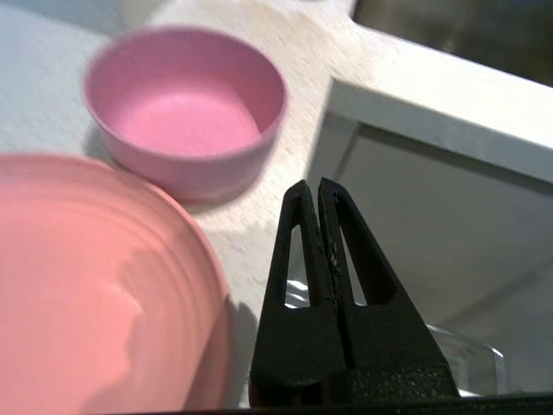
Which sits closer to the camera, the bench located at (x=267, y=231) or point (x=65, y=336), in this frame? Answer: The bench located at (x=267, y=231) and point (x=65, y=336) differ in depth, and the closer of them is point (x=65, y=336).
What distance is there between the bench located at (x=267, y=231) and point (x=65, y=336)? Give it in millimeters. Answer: Straight-line distance, the bench located at (x=267, y=231) to point (x=65, y=336): 125 mm.
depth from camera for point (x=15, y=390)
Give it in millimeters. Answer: In this image, the depth of point (x=15, y=390) is roughly 180 mm.
